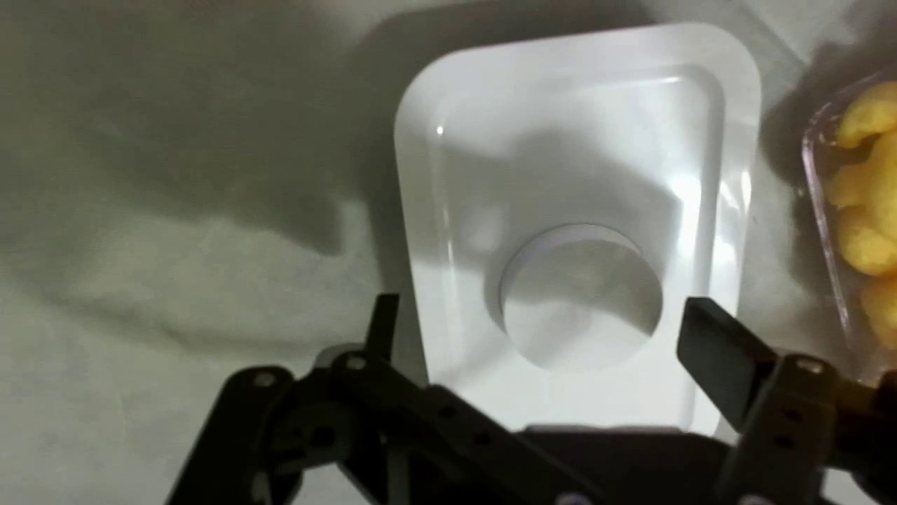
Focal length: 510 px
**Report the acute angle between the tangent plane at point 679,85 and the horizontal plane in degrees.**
2

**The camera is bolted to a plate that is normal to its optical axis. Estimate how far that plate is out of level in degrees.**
24

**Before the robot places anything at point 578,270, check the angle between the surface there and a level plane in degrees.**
5

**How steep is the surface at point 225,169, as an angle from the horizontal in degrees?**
0

